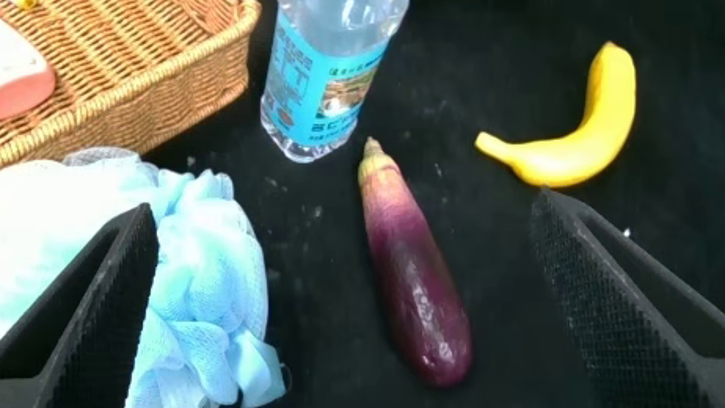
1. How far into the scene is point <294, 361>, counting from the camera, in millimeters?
284 millimeters
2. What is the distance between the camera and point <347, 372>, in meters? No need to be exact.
0.29 meters
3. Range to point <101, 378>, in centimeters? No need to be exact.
8 centimeters
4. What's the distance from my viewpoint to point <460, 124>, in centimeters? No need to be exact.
41 centimeters
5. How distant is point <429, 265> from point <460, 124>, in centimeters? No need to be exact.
15 centimeters
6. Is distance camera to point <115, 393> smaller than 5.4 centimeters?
no
